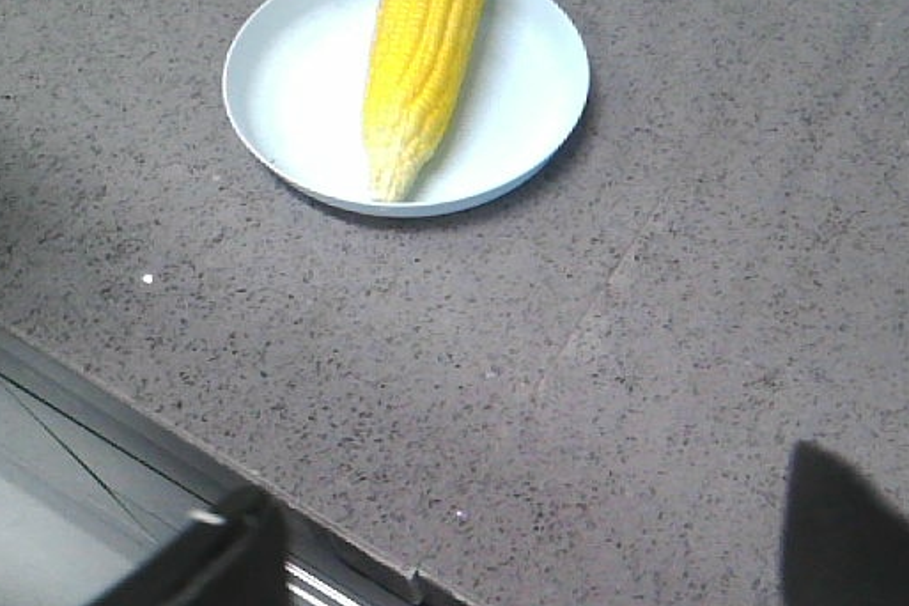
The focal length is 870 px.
The plate seen at column 295, row 68 to the left of the fingertips? Return JSON.
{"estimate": true}

Does a forward translation of 70cm carry the gripper's fingertips past the point level with the plate seen at column 295, row 68? Return JSON.
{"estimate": true}

